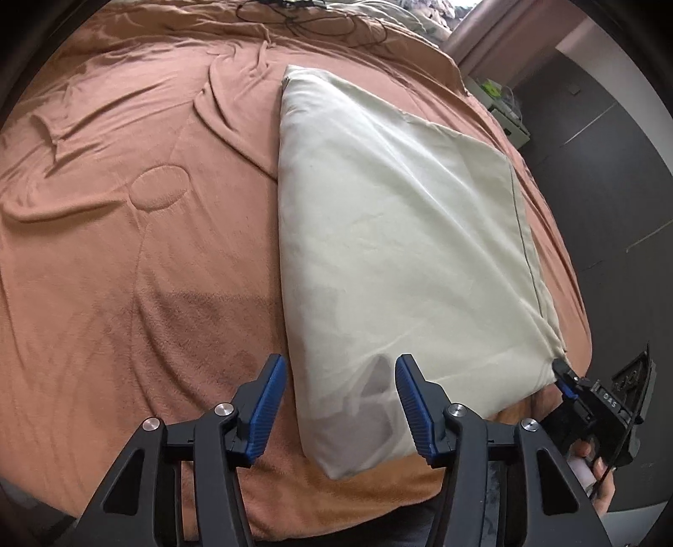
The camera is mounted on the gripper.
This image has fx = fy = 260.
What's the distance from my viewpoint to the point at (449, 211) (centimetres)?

about 22.9 cm

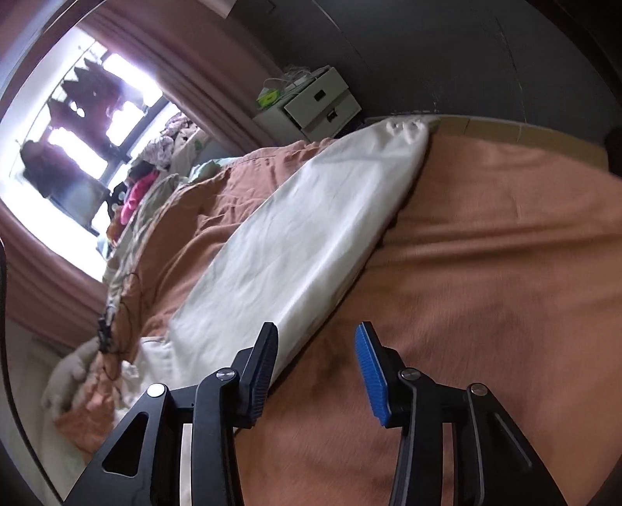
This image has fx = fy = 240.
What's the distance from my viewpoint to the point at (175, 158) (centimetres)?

about 120.3 cm

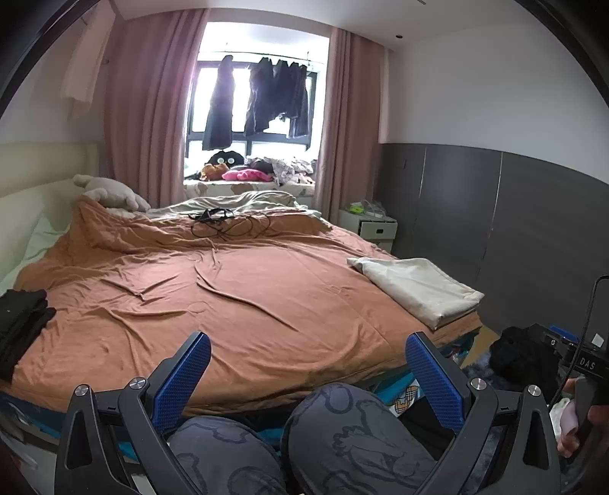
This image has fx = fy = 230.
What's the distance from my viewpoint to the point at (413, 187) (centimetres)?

about 188.0 cm

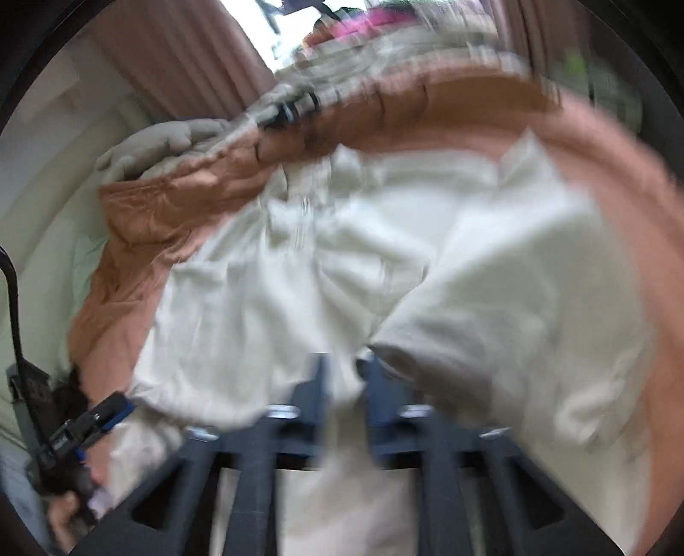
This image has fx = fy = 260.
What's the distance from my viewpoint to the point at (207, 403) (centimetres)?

about 26.9 cm

